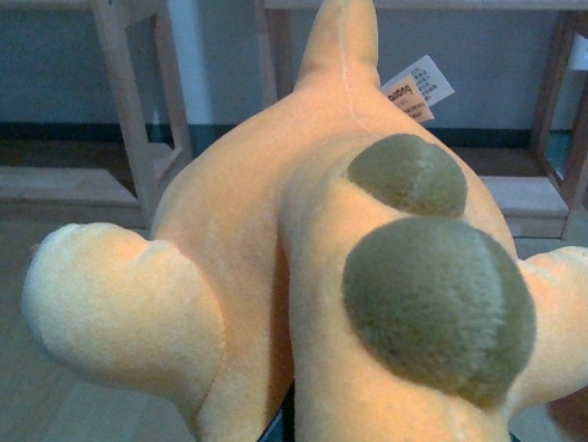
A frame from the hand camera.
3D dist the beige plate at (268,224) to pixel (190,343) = not in this picture
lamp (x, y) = no lamp in this image
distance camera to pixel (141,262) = 4.9 in
